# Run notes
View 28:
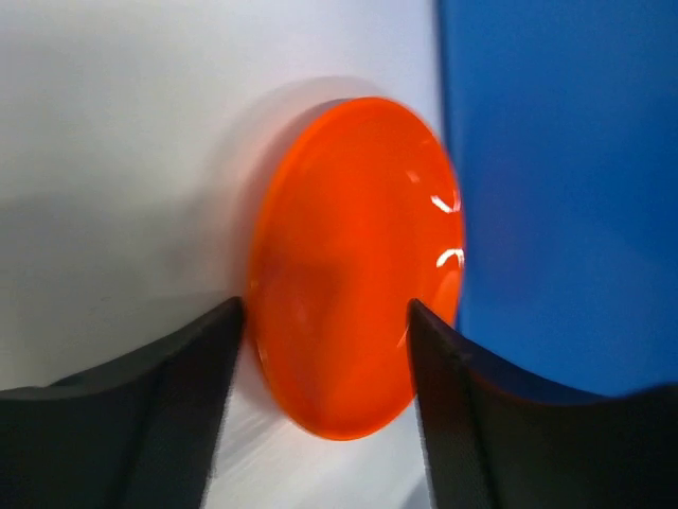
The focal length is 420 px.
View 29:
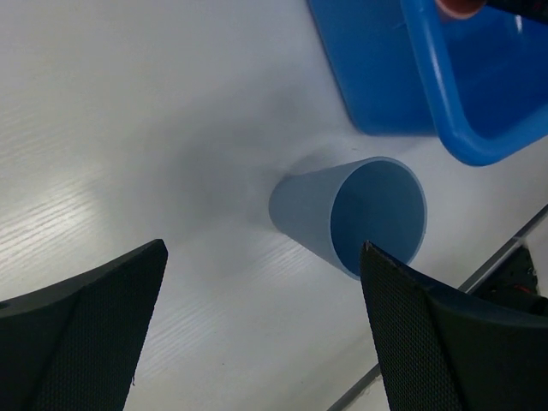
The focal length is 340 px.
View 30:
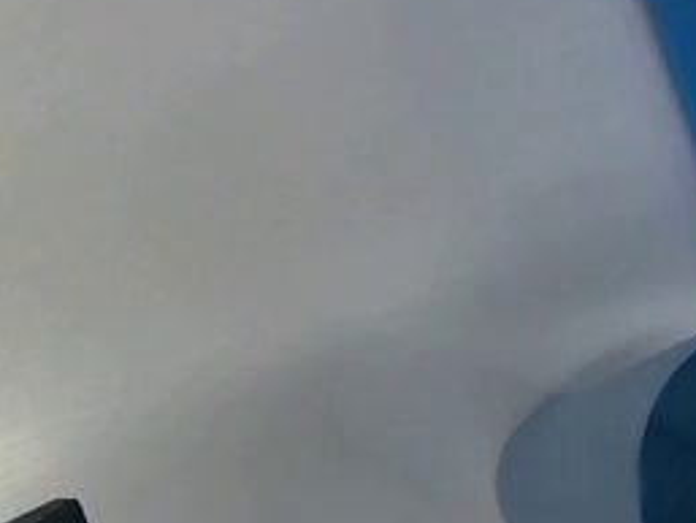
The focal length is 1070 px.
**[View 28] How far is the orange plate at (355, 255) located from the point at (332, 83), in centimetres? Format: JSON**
{"result_cm": 7.4}

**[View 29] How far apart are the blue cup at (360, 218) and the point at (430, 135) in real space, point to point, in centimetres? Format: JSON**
{"result_cm": 9.0}

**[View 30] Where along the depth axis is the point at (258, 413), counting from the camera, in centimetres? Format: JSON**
{"result_cm": 36.1}

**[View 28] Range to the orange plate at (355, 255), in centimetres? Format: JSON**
{"result_cm": 18.7}

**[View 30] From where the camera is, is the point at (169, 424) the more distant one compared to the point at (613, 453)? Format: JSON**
{"result": true}

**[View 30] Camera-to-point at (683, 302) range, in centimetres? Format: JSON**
{"result_cm": 40.6}

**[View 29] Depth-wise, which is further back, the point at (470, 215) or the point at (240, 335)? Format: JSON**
{"result": "point at (470, 215)"}

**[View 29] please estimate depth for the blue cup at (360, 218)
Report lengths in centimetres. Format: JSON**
{"result_cm": 30.3}

